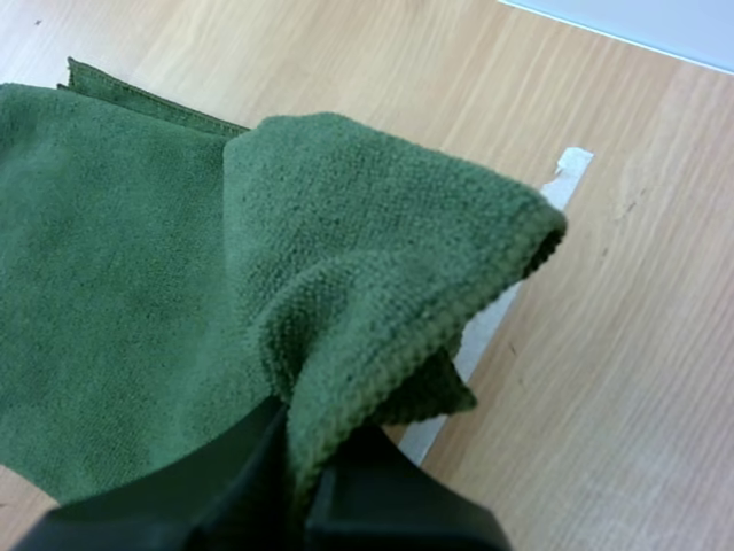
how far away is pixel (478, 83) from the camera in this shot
Roughly 0.217 m
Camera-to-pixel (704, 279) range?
Roughly 0.179 m
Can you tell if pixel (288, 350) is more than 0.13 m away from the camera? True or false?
False
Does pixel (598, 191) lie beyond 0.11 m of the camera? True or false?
True
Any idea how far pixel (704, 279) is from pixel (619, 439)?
Roughly 0.073 m
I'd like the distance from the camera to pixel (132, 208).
Roughly 0.220 m
